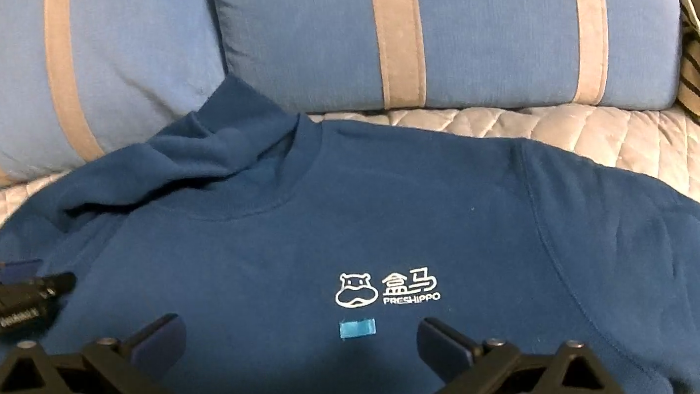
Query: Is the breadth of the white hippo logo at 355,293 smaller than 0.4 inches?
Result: No
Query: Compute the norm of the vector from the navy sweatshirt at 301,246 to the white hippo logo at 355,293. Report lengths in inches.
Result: That's roughly 2.1 inches.
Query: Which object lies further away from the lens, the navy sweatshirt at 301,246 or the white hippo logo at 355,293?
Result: The navy sweatshirt, it's more distant.
